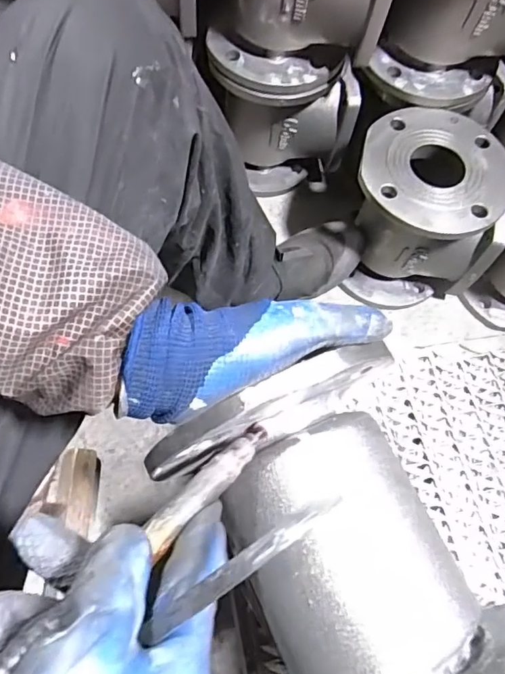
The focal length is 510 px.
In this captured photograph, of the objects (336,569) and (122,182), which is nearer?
(336,569)

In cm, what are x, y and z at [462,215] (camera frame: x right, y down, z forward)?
(22.8, -13.1, 55.7)

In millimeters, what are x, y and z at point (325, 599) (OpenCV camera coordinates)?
(38, 137, 269)

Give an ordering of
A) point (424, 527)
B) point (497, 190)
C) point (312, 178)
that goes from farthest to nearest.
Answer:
point (312, 178) > point (497, 190) > point (424, 527)

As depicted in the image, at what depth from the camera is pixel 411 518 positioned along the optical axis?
290 millimetres

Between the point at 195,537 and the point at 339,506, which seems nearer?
the point at 195,537

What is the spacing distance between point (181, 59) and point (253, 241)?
23.4 centimetres

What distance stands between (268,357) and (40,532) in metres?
0.13

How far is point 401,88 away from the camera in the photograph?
2.016 ft

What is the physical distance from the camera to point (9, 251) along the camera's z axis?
23.4 cm

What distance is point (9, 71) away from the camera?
270 millimetres

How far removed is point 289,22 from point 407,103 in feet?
0.56

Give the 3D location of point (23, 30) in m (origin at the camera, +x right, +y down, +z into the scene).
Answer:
(-0.122, -0.163, 0.266)

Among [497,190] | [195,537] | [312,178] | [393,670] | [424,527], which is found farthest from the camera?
[312,178]

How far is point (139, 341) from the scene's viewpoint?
24.3 cm

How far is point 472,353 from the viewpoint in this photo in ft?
1.64

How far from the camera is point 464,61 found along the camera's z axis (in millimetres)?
603

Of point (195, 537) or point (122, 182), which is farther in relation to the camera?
point (122, 182)

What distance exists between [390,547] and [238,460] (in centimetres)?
9.5

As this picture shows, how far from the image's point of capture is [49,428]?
1.146 ft

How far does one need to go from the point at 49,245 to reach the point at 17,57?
0.366ft

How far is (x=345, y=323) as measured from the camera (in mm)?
277

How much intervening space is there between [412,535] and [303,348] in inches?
4.83
